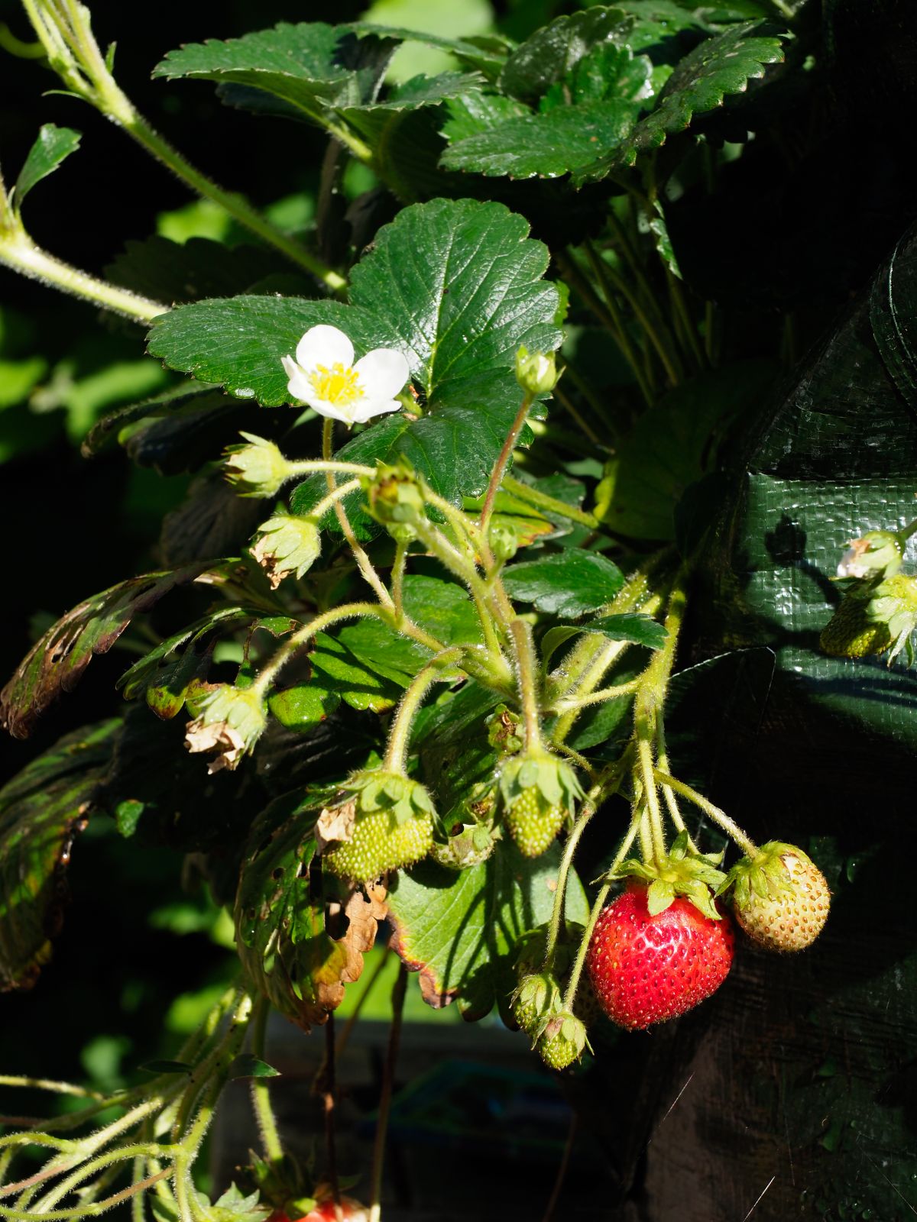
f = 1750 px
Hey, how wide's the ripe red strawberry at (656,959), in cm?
2.8 centimeters
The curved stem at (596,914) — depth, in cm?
33.3 centimeters
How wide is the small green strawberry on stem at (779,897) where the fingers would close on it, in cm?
1.8 centimeters
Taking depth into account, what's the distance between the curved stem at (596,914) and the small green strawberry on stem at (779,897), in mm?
36 millimeters
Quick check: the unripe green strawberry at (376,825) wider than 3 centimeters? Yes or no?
no
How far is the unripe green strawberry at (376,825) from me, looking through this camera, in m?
0.315 meters
